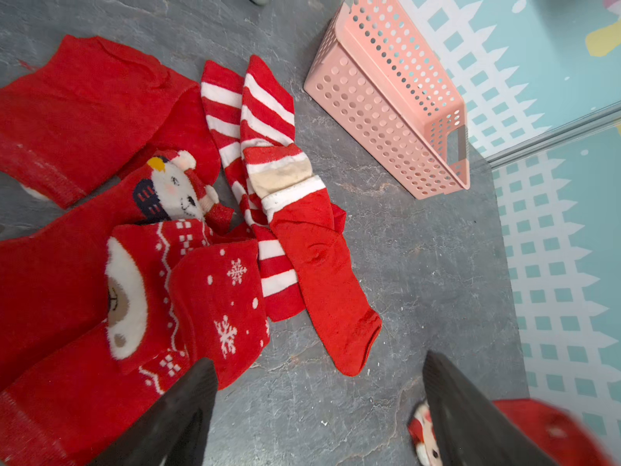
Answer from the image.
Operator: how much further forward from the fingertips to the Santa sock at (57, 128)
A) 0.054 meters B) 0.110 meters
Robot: B
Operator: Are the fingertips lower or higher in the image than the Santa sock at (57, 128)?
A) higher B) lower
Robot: B
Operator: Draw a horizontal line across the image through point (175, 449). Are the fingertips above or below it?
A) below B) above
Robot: B
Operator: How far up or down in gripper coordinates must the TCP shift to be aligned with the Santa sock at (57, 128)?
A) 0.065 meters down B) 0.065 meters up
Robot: B
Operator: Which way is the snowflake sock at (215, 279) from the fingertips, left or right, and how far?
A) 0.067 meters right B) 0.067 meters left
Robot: B
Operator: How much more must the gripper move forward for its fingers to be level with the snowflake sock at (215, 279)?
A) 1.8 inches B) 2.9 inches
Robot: B
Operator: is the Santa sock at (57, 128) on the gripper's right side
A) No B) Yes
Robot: A
